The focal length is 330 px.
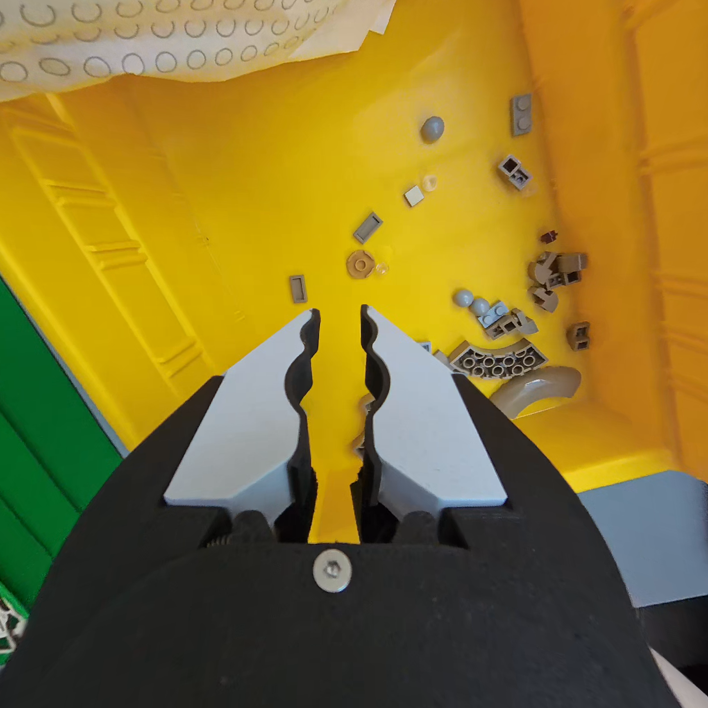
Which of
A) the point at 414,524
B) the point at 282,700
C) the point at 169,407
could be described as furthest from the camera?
the point at 169,407

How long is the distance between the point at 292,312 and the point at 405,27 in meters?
0.15

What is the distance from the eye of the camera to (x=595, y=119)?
132 mm

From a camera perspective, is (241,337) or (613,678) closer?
(613,678)

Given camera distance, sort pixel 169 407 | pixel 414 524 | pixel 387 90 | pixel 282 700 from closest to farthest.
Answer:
pixel 282 700 → pixel 414 524 → pixel 169 407 → pixel 387 90

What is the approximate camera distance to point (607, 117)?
0.418 ft

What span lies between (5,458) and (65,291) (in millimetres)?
144

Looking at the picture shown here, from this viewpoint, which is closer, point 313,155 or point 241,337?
point 313,155

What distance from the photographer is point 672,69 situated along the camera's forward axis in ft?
0.33

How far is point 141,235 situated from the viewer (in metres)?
0.14

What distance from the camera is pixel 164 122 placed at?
159 millimetres

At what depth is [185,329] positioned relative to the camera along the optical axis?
14.9 centimetres

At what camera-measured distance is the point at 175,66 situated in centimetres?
9.0

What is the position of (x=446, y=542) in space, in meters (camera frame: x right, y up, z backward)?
(0.018, -0.037, -0.067)

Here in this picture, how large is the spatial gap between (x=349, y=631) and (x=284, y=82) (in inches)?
7.98

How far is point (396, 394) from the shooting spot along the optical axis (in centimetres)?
8.9

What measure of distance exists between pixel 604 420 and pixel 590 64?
173mm

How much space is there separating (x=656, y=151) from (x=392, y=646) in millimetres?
164

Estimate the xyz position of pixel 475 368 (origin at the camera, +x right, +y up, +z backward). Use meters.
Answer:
(0.071, -0.008, -0.198)

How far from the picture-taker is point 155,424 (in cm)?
12.1

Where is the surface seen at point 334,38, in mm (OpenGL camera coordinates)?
(-9, 129, -129)

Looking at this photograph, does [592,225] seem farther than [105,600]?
Yes

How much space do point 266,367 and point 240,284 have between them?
0.365ft
